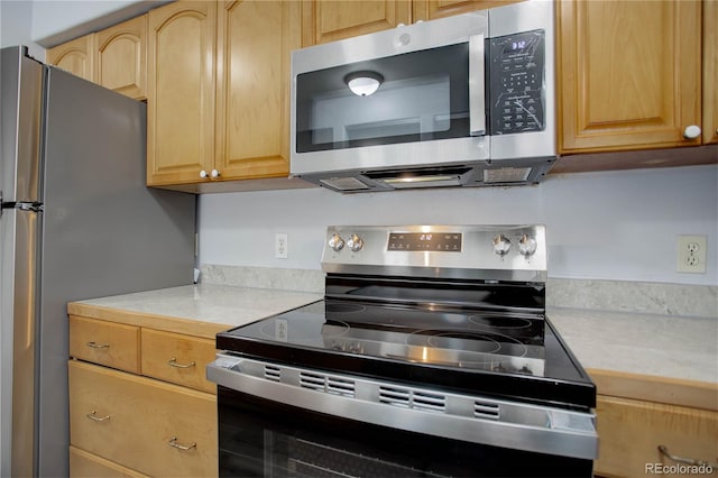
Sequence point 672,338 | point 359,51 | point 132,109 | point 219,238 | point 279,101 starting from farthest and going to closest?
point 219,238 → point 132,109 → point 279,101 → point 359,51 → point 672,338

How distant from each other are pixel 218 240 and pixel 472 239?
1.29 meters

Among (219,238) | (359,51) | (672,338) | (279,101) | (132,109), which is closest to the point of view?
(672,338)

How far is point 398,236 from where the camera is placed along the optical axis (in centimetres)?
128

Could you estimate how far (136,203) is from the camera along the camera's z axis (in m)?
1.56

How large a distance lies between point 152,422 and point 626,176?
5.73 feet

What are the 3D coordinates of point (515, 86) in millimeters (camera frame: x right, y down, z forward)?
(417, -405, 933)

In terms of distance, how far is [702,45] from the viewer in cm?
85

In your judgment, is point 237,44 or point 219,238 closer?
point 237,44

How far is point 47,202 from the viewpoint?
48.7 inches

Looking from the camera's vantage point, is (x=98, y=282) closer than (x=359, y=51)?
No

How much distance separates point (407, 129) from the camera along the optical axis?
3.37 ft

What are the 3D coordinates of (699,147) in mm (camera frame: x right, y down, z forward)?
(873, -234, 896)

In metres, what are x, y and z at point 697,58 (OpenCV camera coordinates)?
(0.83, -0.44, 0.86)

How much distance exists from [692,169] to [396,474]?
125cm

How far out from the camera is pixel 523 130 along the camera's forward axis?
923 millimetres

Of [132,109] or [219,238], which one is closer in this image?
[132,109]

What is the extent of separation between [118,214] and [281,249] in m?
0.69

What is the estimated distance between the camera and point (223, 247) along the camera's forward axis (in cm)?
181

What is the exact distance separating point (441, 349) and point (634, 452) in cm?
38

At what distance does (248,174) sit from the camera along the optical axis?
1.35 m

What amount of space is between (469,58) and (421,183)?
0.45 m

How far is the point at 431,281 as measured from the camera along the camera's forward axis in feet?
4.01
